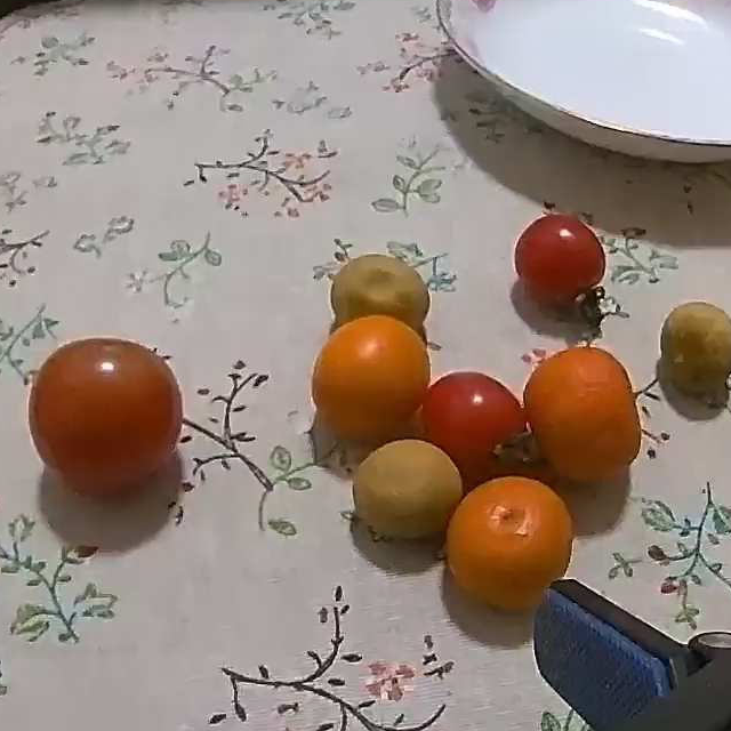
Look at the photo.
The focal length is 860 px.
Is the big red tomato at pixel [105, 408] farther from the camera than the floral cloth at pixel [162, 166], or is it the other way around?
the floral cloth
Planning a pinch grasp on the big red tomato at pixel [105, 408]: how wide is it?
4 cm
